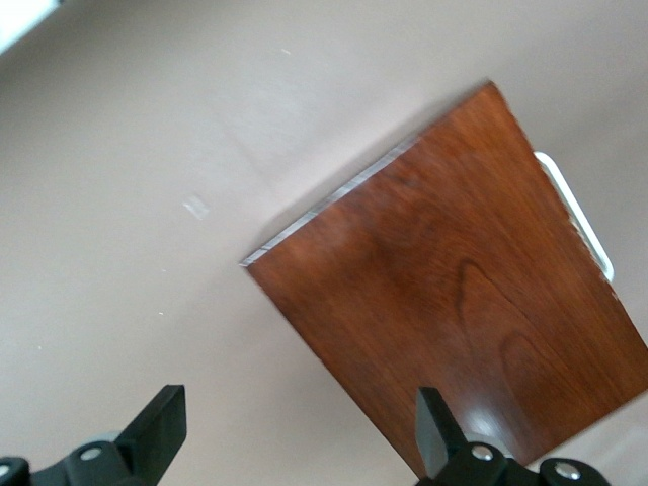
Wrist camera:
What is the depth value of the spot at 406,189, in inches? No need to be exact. Approximately 13 in.
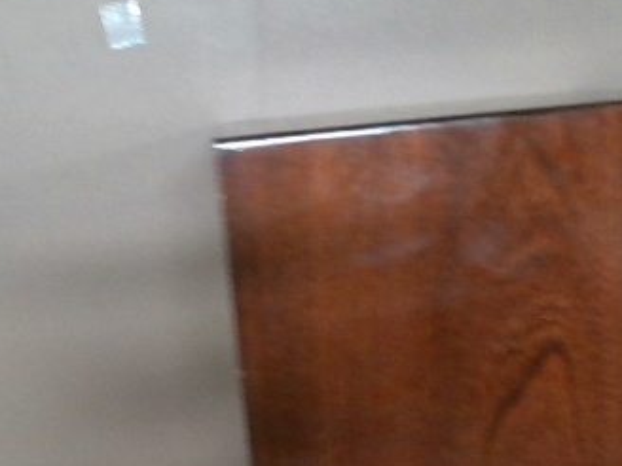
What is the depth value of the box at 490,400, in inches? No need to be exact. Approximately 15 in.
